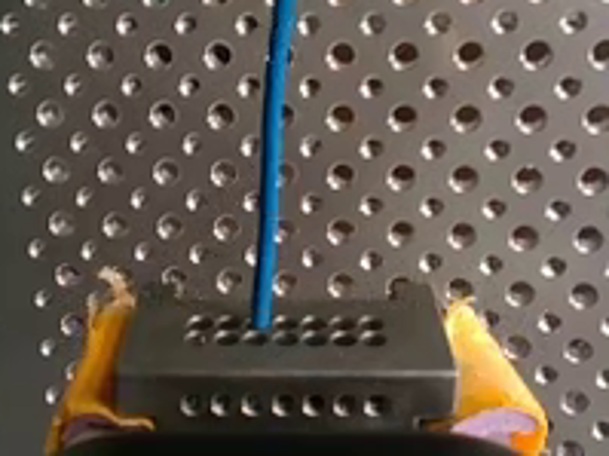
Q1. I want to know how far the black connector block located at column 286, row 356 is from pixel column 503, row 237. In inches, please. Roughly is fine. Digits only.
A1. 8

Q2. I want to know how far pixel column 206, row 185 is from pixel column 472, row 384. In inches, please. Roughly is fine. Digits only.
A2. 8

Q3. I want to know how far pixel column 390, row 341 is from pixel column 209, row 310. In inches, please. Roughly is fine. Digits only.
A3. 1

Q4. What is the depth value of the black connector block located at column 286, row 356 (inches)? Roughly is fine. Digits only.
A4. 5

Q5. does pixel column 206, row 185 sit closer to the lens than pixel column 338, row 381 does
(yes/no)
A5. No.

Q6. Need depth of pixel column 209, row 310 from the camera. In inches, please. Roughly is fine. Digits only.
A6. 5

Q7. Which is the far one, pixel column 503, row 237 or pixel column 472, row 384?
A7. pixel column 503, row 237

